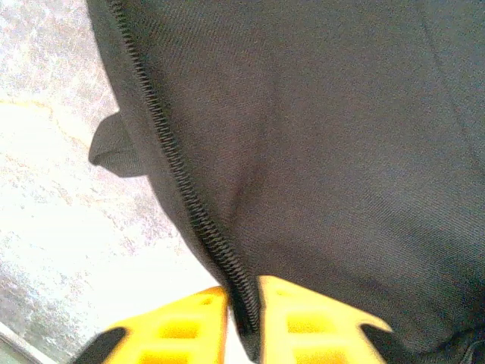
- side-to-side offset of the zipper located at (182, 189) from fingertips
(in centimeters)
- 1.7 centimeters left.
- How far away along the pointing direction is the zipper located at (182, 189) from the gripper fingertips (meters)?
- 0.005 meters.
